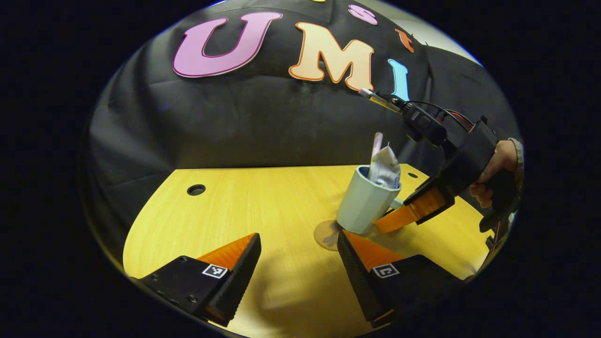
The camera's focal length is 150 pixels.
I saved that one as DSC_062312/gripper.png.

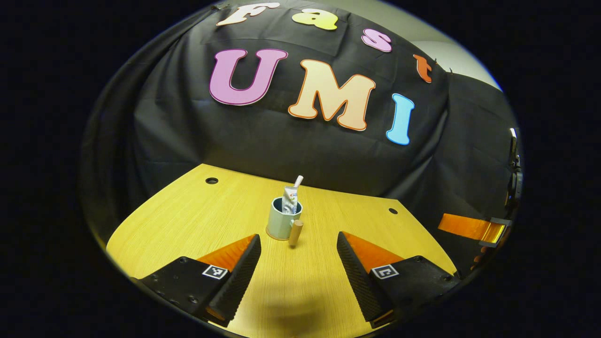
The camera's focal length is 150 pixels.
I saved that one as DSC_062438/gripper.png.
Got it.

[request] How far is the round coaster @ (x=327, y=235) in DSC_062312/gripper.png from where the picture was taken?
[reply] 248 mm from the camera.
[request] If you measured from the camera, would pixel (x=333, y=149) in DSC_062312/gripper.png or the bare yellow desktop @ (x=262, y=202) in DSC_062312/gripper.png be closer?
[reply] The nearer one is the bare yellow desktop @ (x=262, y=202) in DSC_062312/gripper.png.
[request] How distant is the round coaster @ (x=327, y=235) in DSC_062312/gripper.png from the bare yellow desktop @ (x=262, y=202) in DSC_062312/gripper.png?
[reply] 160 mm
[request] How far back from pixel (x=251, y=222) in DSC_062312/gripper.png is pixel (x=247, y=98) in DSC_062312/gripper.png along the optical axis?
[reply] It's 96 mm farther away.
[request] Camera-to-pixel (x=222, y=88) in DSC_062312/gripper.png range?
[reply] 310 mm from the camera.
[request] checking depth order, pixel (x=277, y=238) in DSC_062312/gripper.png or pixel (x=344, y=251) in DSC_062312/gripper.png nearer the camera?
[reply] Pixel (x=344, y=251) in DSC_062312/gripper.png is the nearer one.
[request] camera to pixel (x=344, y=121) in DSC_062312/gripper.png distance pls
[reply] Around 493 mm.
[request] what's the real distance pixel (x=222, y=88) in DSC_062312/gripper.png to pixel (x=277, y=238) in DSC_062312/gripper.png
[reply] ~434 mm
